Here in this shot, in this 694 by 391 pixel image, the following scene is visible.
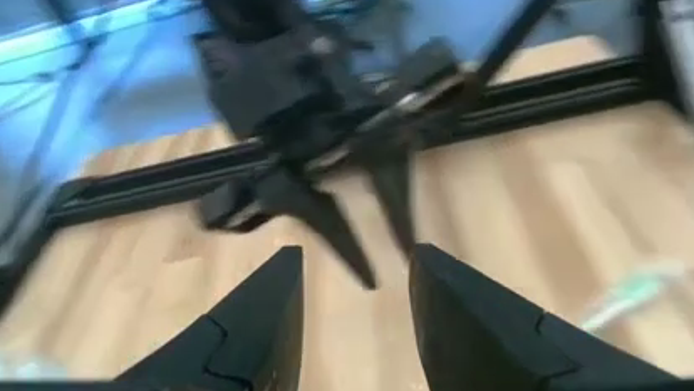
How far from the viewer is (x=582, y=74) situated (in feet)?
2.02

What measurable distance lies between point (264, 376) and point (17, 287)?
0.65 meters

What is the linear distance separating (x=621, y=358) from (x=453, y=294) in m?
0.03

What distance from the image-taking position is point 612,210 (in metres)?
0.48

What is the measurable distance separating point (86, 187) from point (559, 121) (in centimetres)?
59.2

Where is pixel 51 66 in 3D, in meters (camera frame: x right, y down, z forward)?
(-2.359, -1.027, 4.111)

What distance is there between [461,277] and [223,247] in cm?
50.0

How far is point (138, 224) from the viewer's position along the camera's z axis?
64.1 cm

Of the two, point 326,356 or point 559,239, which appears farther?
point 559,239

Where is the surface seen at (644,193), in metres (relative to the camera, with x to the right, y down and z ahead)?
(0.254, -0.002, 0.481)

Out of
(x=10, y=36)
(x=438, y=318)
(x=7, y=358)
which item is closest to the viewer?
(x=438, y=318)

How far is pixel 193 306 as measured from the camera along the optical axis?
50.7cm

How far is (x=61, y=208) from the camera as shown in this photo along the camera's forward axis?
67.9cm

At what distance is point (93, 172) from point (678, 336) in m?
0.71

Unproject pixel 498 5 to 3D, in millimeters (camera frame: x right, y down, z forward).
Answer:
(811, -1021, 2915)

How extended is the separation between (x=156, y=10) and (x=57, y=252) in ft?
13.63

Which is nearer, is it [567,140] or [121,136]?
[567,140]

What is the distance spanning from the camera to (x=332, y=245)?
0.31 meters

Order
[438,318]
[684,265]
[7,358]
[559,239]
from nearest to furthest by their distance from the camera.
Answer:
[438,318], [684,265], [559,239], [7,358]

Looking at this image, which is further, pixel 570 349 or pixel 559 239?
pixel 559 239

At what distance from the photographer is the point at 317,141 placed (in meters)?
0.31

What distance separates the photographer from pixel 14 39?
14.647ft

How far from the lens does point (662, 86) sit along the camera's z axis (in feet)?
1.86
